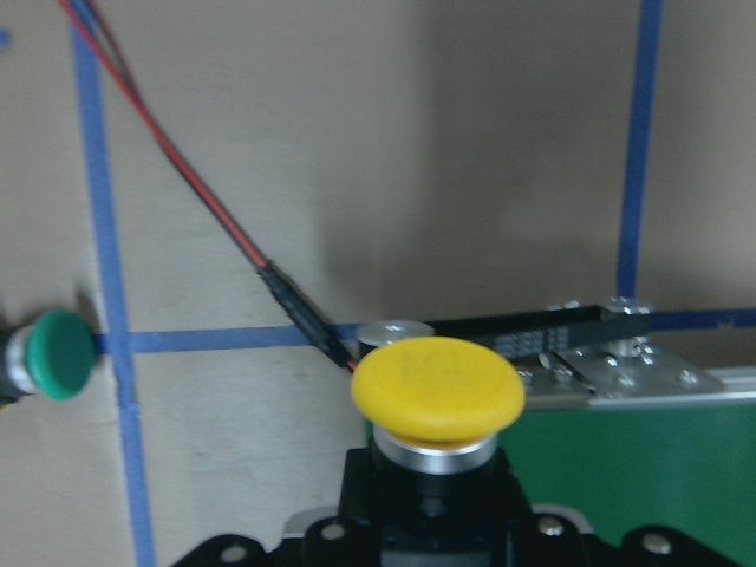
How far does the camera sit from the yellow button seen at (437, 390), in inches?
About 5.3 inches.
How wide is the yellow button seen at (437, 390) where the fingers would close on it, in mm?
Close to 44 millimeters.
